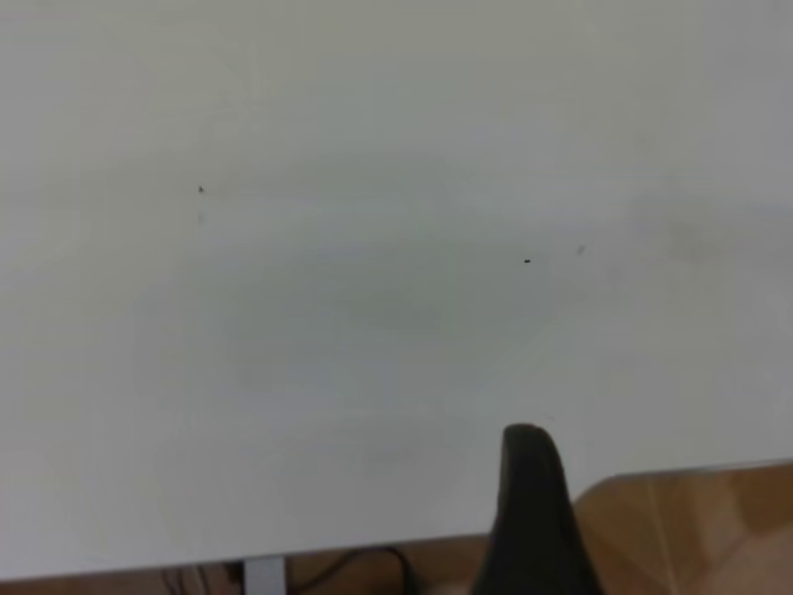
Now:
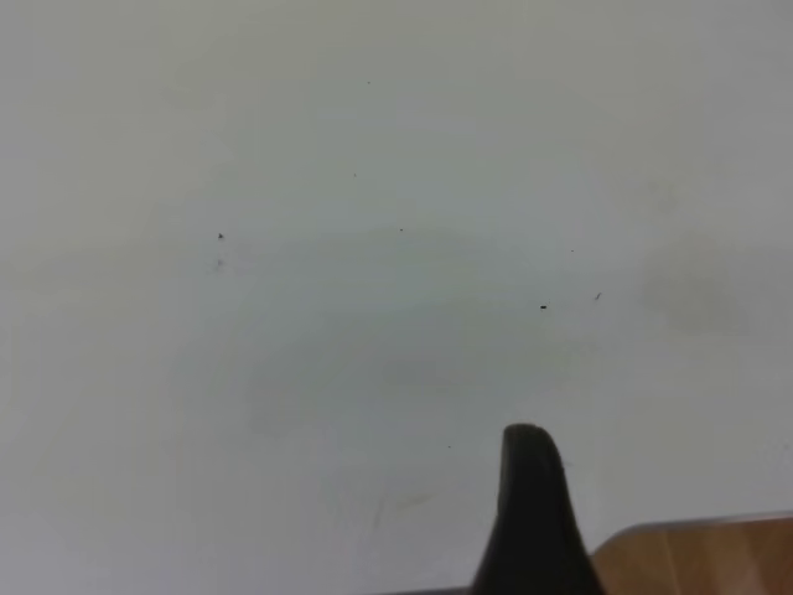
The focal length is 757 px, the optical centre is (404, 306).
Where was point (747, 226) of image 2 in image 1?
[731, 178]
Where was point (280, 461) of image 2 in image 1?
[267, 418]
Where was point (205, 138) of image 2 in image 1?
[181, 87]
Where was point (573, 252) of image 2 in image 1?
[556, 206]
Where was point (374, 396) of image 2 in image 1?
[359, 353]
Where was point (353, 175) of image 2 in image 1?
[335, 126]
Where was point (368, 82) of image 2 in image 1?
[349, 27]
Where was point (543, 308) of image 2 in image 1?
[527, 262]
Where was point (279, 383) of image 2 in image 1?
[264, 341]
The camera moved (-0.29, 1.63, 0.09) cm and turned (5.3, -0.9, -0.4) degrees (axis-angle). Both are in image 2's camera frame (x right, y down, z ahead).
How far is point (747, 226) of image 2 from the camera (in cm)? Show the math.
Match in image 1: (731, 178)
Lens distortion: small
Without the rotation = (731, 178) rotated by (-5.3, 0.9, 0.4) degrees = (742, 251)
Shift in y = 251 - 226 = 25 px
Pixels from centre = 251 - 306 = -55 px
Depth = (focal length * move down - pixels from centre * move ahead) / shift = (757 * 1.63 - (-55) * 0.09) / 25 = (1233.91 - (-4.95)) / 25 = 1238.86 / 25 = 49.6 cm
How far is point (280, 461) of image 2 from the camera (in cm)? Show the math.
Match in image 1: (267, 418)
Lens distortion: small
Without the rotation = (267, 418) rotated by (-5.3, 0.9, 0.4) degrees = (276, 489)
Shift in y = 489 - 461 = 28 px
Pixels from centre = 489 - 306 = 183 px
Depth = (focal length * move down - pixels from centre * move ahead) / shift = (757 * 1.63 - 183 * 0.09) / 28 = (1233.91 - 16.47) / 28 = 1217.44 / 28 = 43.5 cm
